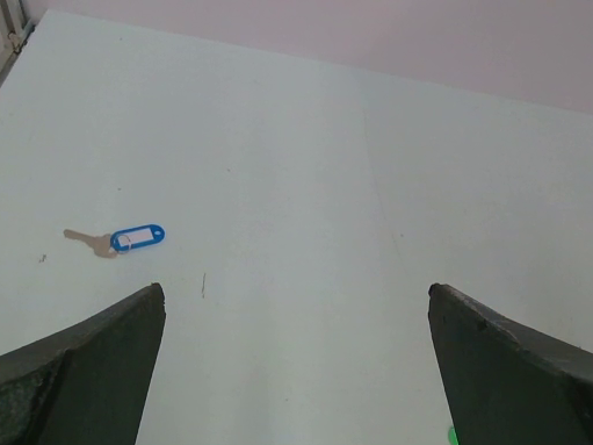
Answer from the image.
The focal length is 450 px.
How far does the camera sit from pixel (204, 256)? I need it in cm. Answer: Roughly 43.0 centimetres from the viewpoint.
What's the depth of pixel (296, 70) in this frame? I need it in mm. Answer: Pixel (296, 70) sits about 632 millimetres away.
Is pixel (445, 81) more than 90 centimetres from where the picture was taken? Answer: nope
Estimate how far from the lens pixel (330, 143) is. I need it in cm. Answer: That's 56.2 centimetres.
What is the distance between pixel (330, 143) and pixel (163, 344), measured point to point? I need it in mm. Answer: Just about 314 millimetres.
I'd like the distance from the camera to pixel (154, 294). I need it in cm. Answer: About 14.2 centimetres from the camera.
